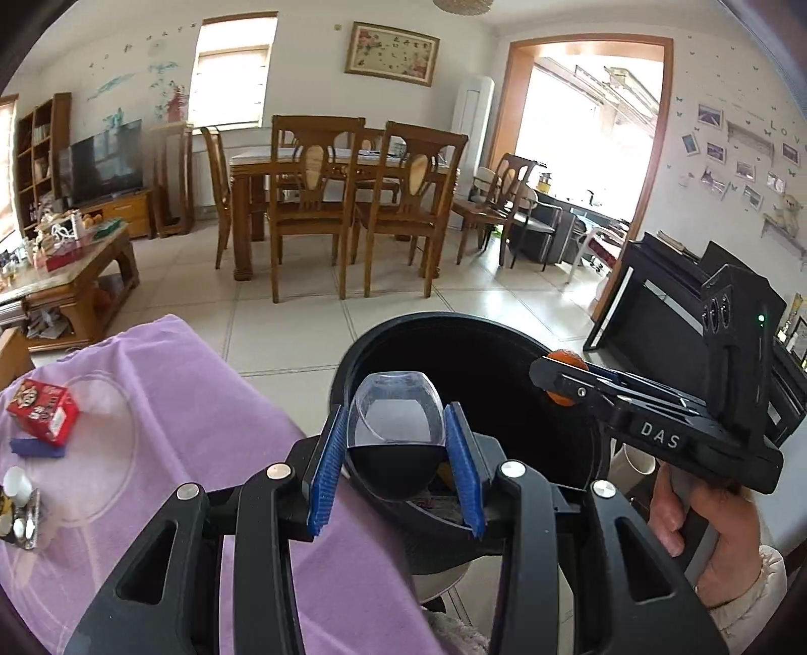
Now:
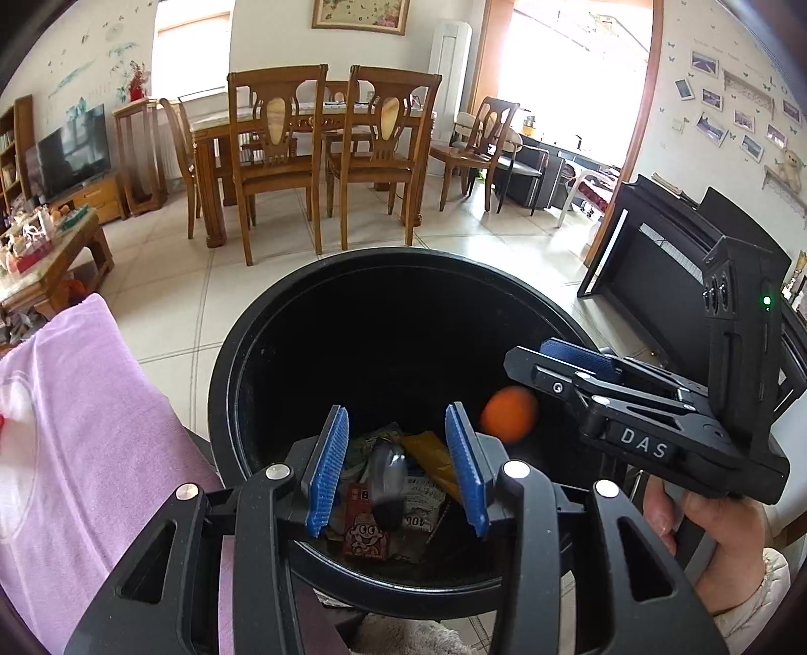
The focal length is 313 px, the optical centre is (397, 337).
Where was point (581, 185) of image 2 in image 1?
[591, 241]
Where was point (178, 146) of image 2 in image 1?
[214, 176]
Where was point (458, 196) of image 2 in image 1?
[474, 250]
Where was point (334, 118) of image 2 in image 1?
[366, 169]
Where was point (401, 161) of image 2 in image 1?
[425, 216]
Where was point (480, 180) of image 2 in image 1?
[496, 234]
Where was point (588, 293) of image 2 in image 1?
[593, 347]
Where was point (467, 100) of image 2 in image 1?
[487, 154]
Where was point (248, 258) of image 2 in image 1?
[275, 295]
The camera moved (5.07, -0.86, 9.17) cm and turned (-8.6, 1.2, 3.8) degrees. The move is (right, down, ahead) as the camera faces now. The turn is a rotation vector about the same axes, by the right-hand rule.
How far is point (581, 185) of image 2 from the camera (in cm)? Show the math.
Same point in image 1: (591, 241)
Lens distortion: too large to triangulate
Depth by eye ~ 224.2 cm
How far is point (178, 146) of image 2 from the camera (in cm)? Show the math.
Same point in image 1: (214, 176)
Lens distortion: too large to triangulate
Depth by eye ~ 123.5 cm
